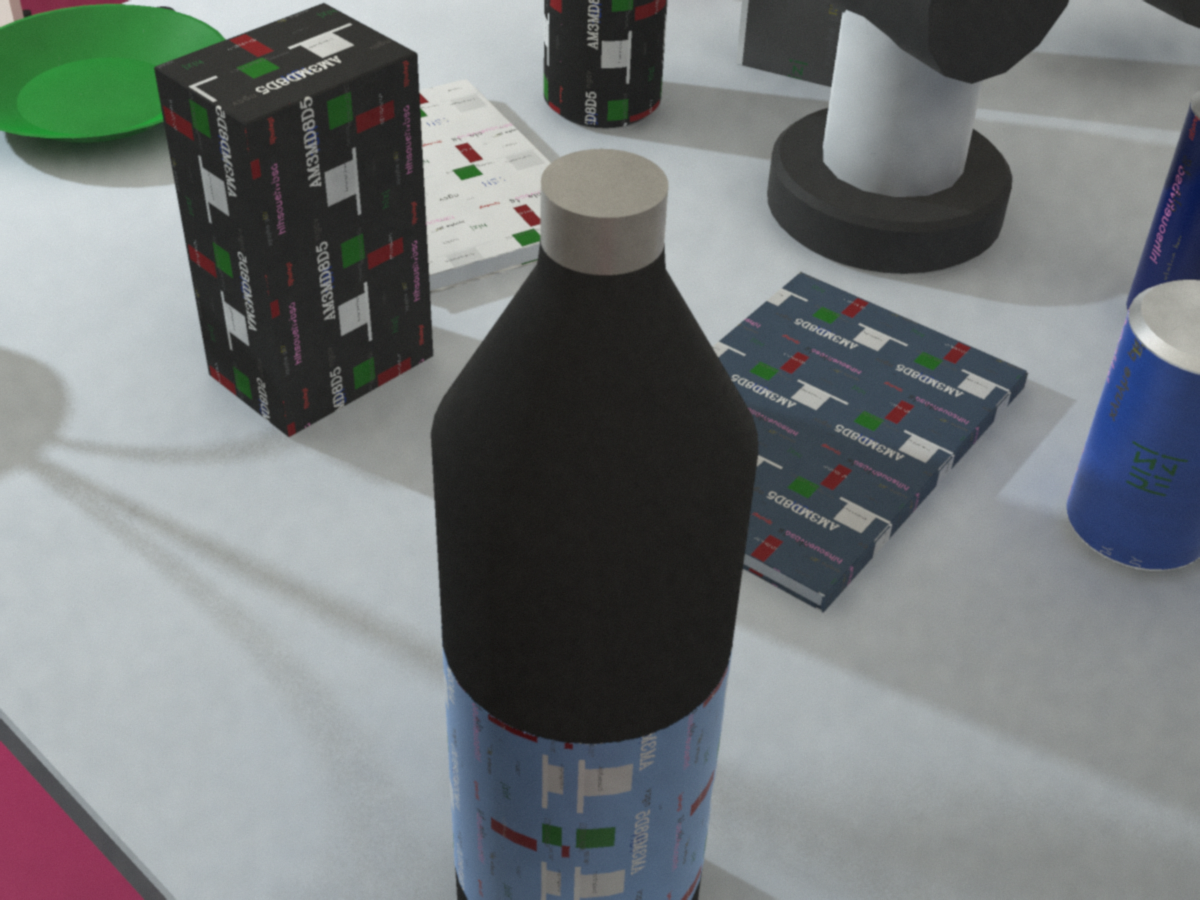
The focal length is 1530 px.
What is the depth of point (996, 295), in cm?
86.2
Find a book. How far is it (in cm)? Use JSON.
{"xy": [849, 427], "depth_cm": 75.7}
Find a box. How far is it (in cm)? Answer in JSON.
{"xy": [302, 210], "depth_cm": 68.5}
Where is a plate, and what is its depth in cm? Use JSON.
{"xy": [91, 69], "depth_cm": 101.3}
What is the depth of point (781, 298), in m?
0.835
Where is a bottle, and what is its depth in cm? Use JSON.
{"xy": [589, 559], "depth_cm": 38.1}
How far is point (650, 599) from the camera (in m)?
0.394
